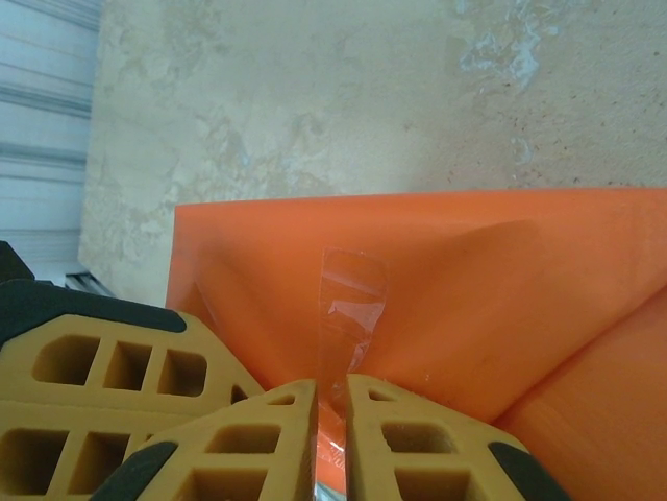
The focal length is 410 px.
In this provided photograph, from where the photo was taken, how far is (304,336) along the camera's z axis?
9.9cm

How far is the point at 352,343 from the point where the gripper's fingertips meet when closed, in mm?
14

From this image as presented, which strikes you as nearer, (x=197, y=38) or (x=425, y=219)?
(x=425, y=219)

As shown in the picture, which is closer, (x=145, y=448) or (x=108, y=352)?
(x=145, y=448)

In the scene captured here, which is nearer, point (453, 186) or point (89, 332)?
point (89, 332)

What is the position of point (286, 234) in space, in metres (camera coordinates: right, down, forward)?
(-0.011, -0.003, 0.103)

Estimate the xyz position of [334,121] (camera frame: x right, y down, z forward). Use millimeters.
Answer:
(2, -88, 285)

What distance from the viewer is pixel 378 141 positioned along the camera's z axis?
0.263m

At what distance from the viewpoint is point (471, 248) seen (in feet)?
0.240

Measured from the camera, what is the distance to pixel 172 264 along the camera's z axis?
140 millimetres

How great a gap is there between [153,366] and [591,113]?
0.208 meters

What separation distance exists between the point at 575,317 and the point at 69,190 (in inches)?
26.65

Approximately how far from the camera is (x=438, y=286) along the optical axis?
78 millimetres

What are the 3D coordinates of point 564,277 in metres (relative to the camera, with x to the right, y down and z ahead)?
(0.036, 0.005, 0.063)

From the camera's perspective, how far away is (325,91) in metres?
0.289

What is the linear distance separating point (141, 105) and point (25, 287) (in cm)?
43.3

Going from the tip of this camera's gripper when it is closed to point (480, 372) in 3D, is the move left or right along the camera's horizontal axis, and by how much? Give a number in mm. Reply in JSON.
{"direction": "right", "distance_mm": 26}

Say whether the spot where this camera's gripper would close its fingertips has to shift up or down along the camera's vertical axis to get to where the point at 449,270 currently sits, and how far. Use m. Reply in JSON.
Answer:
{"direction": "up", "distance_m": 0.030}

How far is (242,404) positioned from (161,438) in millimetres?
16

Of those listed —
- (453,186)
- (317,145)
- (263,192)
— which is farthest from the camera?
(263,192)

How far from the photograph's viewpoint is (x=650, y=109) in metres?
0.176

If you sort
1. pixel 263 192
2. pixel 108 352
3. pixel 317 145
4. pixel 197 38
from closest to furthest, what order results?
pixel 108 352, pixel 317 145, pixel 263 192, pixel 197 38

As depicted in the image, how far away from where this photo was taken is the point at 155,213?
1.461ft

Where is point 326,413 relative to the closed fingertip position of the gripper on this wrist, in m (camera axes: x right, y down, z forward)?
(-0.002, 0.005, 0.003)

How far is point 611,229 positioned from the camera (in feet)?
0.199

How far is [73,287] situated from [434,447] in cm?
67.5

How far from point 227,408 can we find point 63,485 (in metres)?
0.031
